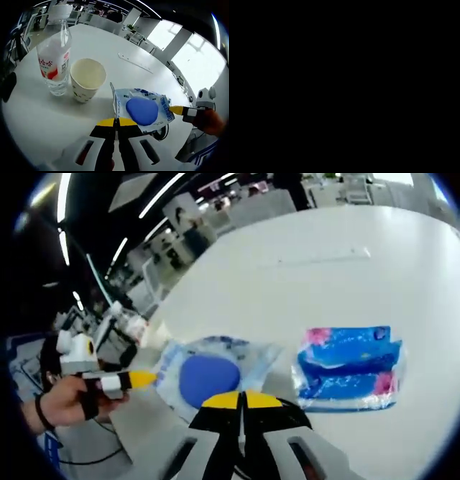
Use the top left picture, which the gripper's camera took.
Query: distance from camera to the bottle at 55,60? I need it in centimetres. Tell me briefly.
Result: The distance between the lens and the bottle at 55,60 is 7.2 centimetres.
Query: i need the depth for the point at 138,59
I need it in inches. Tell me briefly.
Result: The point at 138,59 lies at roughly 20.1 inches from the camera.
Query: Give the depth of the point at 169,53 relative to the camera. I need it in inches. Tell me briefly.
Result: From where the picture was taken, the point at 169,53 is about 86.3 inches away.
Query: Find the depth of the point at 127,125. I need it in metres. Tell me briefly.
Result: Seen from the camera, the point at 127,125 lies at a depth of 0.085 metres.
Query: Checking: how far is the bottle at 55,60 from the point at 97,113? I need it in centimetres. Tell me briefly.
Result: Going straight from the bottle at 55,60 to the point at 97,113 covers 13.8 centimetres.
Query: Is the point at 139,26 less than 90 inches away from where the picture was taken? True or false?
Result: False
